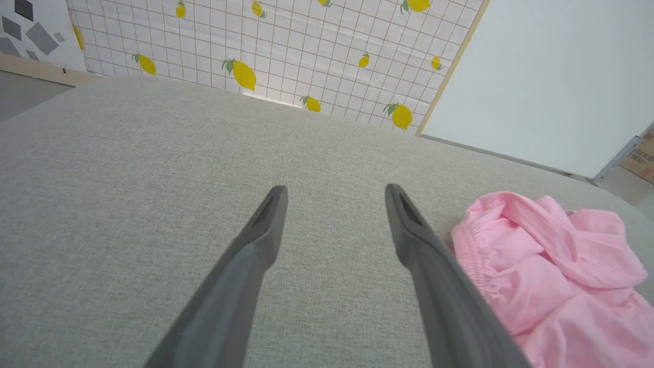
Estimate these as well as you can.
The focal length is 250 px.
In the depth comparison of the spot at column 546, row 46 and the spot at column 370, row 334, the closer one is the spot at column 370, row 334.
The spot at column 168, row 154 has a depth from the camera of 24 centimeters.
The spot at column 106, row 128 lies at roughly 26 centimeters from the camera.
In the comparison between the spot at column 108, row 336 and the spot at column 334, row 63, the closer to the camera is the spot at column 108, row 336.
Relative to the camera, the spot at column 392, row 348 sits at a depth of 16 centimeters.
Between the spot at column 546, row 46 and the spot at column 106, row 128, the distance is 133 centimeters.
